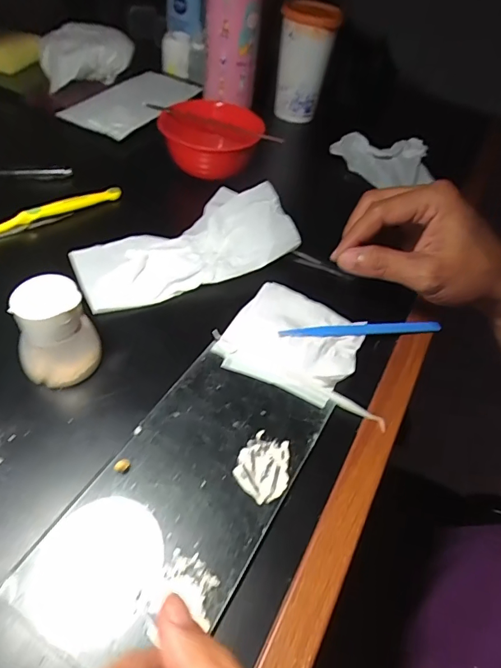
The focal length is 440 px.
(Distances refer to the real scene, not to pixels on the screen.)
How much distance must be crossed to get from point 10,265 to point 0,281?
0.017 m

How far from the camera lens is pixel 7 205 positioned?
1.503 feet

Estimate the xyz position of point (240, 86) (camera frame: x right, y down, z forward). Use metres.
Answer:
(-0.012, -0.298, 0.531)

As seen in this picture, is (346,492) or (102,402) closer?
(346,492)

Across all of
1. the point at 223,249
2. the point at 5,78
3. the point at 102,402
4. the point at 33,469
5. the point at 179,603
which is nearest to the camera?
the point at 179,603

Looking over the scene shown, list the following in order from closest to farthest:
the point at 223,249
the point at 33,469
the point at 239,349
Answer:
1. the point at 33,469
2. the point at 239,349
3. the point at 223,249

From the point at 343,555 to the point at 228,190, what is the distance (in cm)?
32.6

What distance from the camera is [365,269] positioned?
0.325 metres

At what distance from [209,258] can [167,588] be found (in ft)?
0.844

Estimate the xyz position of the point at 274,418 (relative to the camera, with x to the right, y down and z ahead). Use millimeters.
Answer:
(17, 58, 300)

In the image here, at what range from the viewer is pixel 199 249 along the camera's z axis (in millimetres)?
398

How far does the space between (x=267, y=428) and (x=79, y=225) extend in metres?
0.273

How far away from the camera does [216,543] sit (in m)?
0.244

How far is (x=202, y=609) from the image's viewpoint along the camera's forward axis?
0.222 metres

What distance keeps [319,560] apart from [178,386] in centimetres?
13.9

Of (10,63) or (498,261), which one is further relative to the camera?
(10,63)

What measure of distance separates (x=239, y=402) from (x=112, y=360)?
98 millimetres

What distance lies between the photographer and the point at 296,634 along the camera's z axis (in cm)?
22.2

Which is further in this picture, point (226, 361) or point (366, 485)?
point (226, 361)

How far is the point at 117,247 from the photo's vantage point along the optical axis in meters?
0.388

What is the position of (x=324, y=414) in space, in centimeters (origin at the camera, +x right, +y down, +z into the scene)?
(5.1, 5.6, 30.8)

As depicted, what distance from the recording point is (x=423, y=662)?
1.107ft

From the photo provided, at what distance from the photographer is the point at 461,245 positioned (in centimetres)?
30.4
